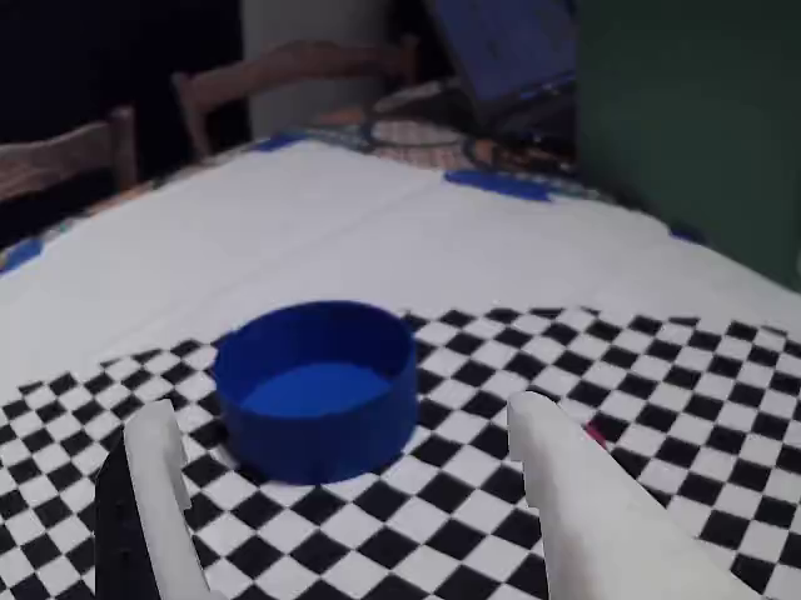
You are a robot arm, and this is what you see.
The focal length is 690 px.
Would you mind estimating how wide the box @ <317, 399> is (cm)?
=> 9.4
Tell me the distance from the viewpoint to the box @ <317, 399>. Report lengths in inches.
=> 14.1
